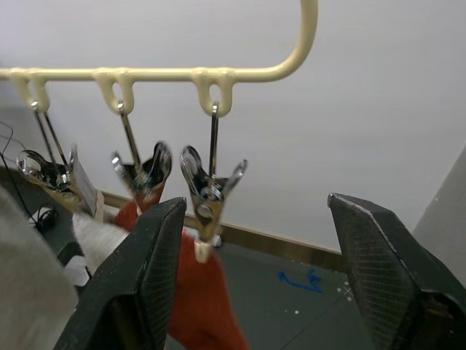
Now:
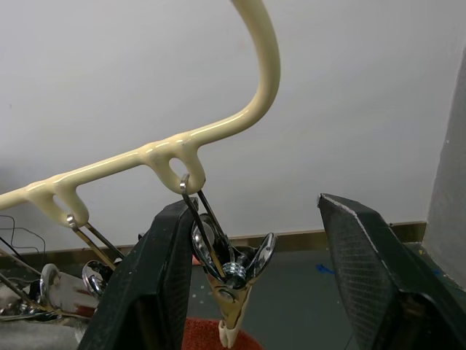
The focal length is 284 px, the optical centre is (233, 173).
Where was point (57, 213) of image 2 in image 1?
moved
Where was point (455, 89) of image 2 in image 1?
[461, 154]
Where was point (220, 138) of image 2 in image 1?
moved
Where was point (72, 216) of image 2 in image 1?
moved
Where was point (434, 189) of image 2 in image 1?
hidden
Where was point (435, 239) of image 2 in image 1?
hidden
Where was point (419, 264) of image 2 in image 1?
on the gripper
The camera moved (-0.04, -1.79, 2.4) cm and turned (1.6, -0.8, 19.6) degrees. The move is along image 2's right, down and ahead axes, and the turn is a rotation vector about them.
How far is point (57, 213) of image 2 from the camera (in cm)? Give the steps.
In image 1: it moved, so can't triangulate
Estimated depth: about 10.4 cm
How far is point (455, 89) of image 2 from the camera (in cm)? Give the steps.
In image 1: (461, 154)
Lens distortion: small
Corrected for the turn = (461, 154) rotated by (-1.6, 0.8, -19.6) degrees = (448, 85)
Shift in x = 448 - 455 = -7 px, too small to triangulate
Estimated depth: about 70.7 cm
